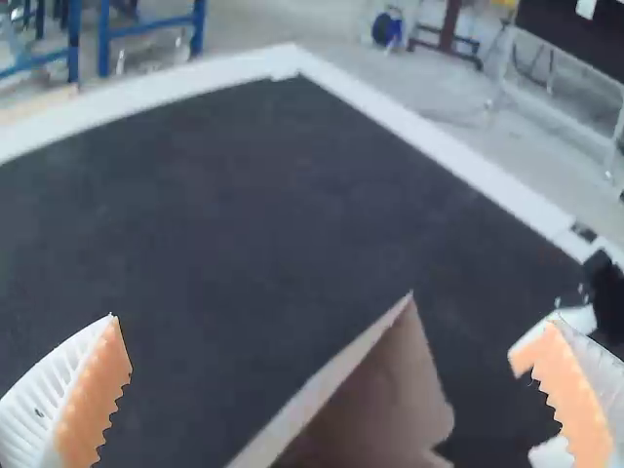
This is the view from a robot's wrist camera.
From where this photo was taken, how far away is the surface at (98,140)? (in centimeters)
66.2cm
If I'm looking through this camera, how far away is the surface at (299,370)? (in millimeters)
466mm
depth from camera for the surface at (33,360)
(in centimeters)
41.6cm
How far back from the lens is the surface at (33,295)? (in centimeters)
46.7cm
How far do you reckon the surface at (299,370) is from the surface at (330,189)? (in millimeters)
270mm
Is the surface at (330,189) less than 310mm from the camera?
no
